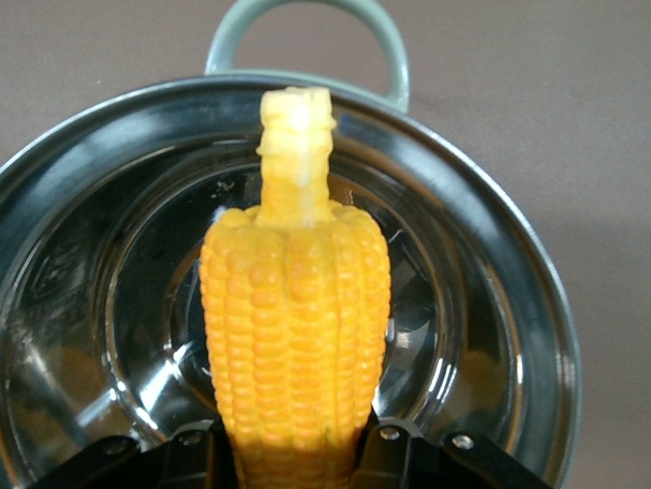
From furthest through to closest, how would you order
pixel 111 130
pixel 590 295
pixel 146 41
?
pixel 590 295 → pixel 146 41 → pixel 111 130

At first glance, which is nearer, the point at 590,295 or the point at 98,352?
the point at 98,352

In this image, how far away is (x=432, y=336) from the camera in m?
0.224

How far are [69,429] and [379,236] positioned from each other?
0.573 ft

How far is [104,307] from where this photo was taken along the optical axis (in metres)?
0.208

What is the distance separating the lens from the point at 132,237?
0.201 m

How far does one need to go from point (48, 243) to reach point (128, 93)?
0.231 ft

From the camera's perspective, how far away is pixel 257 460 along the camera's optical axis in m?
0.115

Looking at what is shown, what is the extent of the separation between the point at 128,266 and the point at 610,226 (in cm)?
29.4

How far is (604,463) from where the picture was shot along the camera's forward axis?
297mm

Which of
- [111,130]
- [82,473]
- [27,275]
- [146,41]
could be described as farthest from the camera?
[146,41]

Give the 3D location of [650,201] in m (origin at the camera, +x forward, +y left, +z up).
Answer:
(0.266, -0.213, 0.028)

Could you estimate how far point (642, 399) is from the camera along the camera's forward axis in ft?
0.947

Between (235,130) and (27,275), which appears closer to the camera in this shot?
(235,130)

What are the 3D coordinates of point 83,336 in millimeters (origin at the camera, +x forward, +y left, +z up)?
(201, 117, -44)

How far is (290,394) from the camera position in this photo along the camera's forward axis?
106 mm

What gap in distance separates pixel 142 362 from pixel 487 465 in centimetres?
19.0

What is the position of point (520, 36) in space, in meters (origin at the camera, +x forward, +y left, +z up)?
(0.249, -0.119, 0.126)

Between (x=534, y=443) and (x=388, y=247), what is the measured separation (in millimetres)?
107

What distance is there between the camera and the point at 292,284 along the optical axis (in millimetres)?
98

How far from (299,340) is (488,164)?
209 millimetres

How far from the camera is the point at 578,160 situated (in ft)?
0.857

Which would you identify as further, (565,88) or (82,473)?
(565,88)
